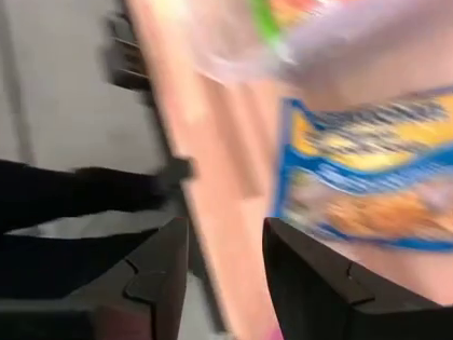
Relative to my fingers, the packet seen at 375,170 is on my right.
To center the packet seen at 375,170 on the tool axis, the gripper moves 118 millimetres to the right and 31 millimetres down.
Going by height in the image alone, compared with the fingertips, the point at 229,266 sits lower.
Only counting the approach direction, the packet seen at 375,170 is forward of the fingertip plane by 136 millimetres.
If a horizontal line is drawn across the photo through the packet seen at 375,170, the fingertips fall below it.
